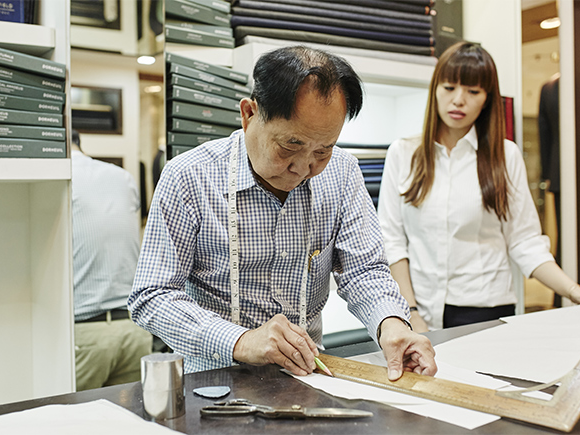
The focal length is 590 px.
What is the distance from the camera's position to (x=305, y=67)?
1.26 meters

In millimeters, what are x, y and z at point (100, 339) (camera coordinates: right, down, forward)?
(-721, 464, 2254)

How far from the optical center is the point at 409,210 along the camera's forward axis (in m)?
2.38

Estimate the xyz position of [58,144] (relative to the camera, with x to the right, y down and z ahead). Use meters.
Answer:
(-0.72, -0.23, 1.83)

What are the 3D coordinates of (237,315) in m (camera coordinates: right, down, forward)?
(-0.13, 0.25, 1.50)

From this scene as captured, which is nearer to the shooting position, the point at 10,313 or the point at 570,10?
the point at 10,313

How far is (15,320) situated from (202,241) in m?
1.04

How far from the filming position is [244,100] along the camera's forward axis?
1377 mm

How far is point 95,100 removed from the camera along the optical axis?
226cm

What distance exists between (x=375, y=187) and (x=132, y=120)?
110 centimetres

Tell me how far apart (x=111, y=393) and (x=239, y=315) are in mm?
448

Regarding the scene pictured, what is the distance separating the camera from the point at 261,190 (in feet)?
5.00

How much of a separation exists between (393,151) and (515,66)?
99 cm

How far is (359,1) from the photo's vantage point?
265cm

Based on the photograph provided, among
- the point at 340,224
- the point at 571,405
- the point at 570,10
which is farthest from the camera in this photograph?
the point at 570,10

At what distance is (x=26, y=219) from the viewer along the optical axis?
83.4 inches

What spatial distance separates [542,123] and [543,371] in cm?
258

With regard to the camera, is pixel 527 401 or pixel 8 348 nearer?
pixel 527 401

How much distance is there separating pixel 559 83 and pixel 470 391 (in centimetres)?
260

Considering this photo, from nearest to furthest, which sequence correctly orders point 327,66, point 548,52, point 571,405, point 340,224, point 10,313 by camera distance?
point 571,405
point 327,66
point 340,224
point 10,313
point 548,52

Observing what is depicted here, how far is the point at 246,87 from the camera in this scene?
2.35 meters

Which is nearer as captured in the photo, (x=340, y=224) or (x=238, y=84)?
(x=340, y=224)

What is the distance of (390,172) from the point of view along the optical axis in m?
2.42
